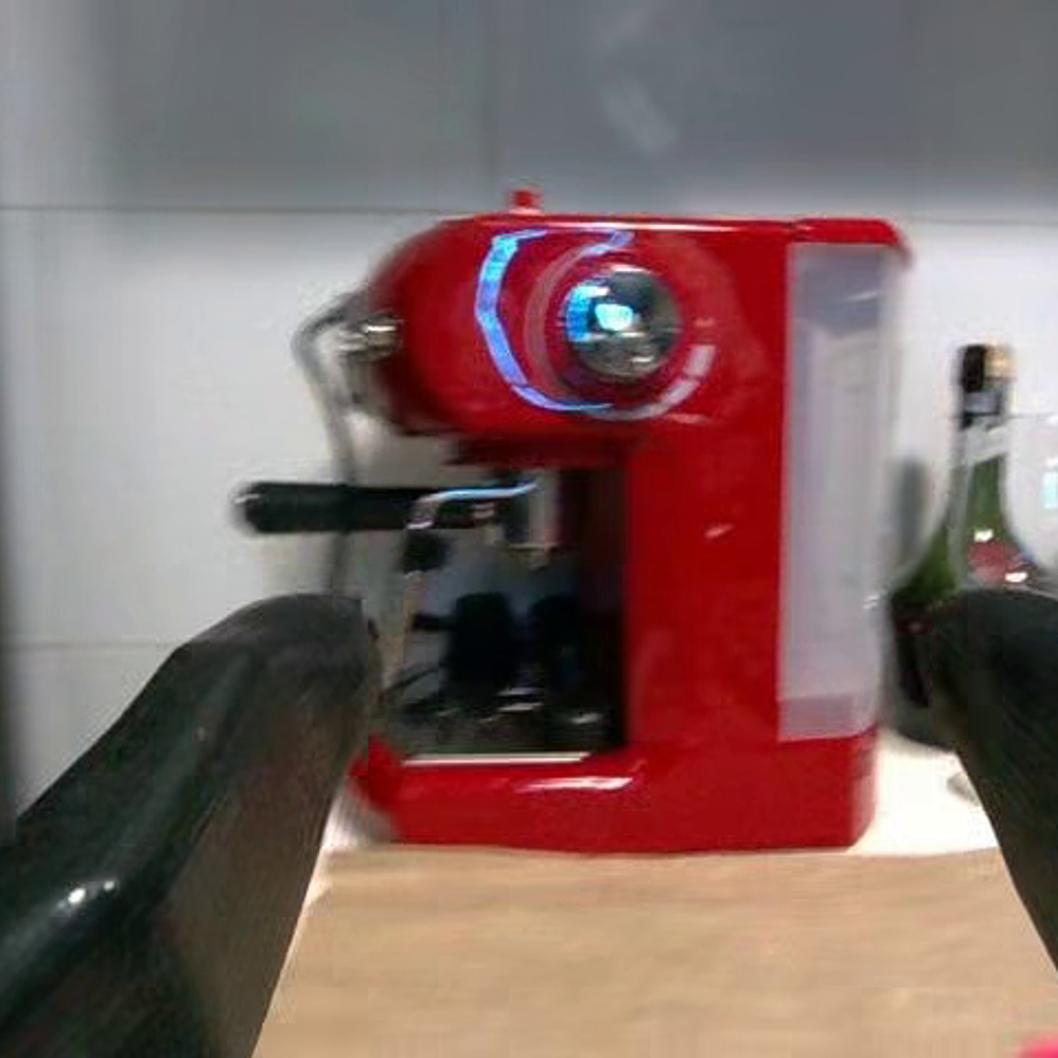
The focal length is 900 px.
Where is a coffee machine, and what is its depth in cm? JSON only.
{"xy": [660, 386], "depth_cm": 37.6}
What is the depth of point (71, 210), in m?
0.551
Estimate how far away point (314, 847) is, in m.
0.086
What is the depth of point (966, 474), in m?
0.530
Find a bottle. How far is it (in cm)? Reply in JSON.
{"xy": [973, 549], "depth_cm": 51.7}
